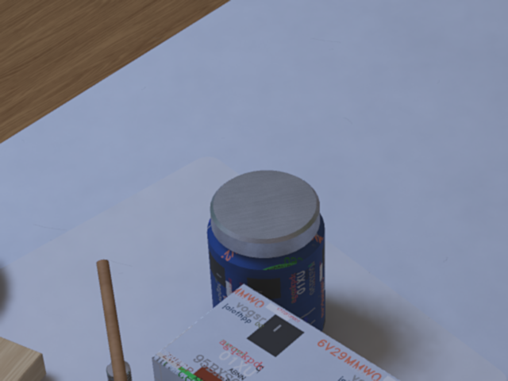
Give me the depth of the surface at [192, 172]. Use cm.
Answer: Around 103.3 centimeters.
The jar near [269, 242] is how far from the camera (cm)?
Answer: Maybe 82.9 centimeters.
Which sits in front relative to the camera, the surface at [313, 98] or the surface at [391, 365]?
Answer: The surface at [391, 365] sits closer.
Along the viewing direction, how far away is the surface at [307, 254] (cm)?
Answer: The camera is 84.6 centimeters from the surface at [307, 254].
